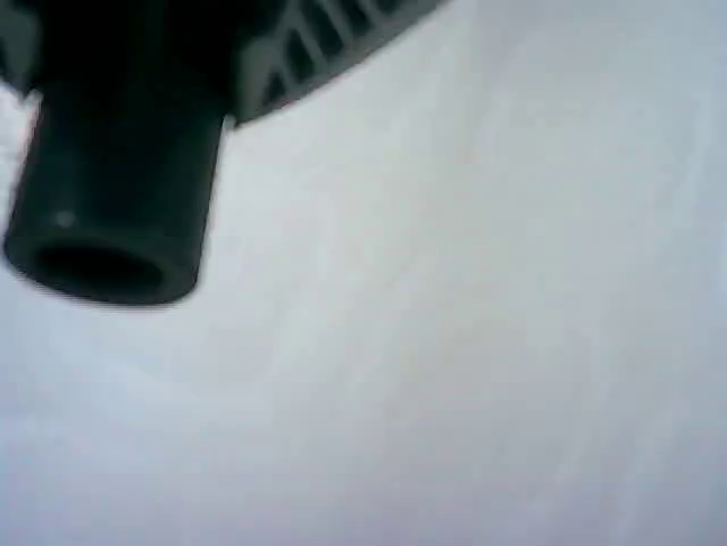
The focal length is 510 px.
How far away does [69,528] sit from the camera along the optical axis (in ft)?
0.902

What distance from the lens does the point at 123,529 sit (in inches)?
10.80

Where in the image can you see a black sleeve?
[115, 199]

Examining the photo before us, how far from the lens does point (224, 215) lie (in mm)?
259

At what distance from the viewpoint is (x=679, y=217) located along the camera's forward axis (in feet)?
0.846
